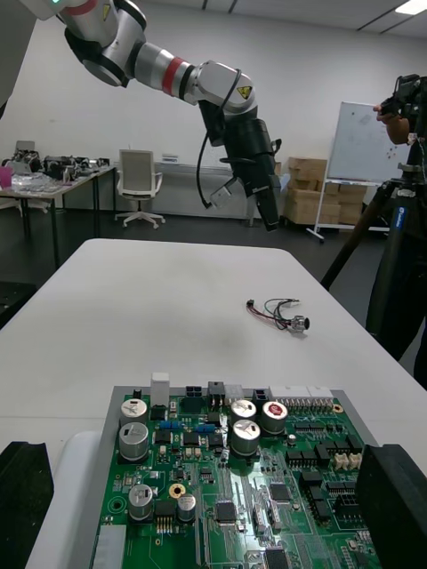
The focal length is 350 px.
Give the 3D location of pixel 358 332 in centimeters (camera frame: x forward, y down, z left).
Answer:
(72.3, 9.7, -31.0)

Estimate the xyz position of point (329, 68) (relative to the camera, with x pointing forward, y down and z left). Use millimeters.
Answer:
(4628, -2902, -1618)

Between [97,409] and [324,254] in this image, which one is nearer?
[97,409]

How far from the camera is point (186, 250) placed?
1190mm

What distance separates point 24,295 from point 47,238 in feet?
6.157

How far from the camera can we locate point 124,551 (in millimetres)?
165

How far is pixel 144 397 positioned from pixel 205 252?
94.4 cm

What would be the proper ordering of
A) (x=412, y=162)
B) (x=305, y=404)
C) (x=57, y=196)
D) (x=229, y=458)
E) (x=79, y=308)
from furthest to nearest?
1. (x=57, y=196)
2. (x=412, y=162)
3. (x=79, y=308)
4. (x=305, y=404)
5. (x=229, y=458)

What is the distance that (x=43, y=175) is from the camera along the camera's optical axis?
9.906ft

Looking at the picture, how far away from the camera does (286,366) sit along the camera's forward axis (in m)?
0.582

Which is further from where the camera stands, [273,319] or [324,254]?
[324,254]

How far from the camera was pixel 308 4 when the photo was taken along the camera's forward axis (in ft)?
13.374

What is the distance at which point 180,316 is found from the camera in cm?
72.1

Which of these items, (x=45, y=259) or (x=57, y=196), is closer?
(x=57, y=196)

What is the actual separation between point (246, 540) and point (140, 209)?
4898 mm

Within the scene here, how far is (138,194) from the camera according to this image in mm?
4370

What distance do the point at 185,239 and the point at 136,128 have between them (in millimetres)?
1771

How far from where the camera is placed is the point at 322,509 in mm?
189

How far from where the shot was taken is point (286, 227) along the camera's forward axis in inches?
207.42

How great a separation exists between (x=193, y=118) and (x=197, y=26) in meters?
1.091

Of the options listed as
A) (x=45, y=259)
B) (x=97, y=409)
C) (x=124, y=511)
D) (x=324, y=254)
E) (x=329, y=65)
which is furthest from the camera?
(x=329, y=65)

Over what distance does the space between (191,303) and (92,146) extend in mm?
4609

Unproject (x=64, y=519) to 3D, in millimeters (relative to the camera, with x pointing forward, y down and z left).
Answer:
(202, 137, 84)
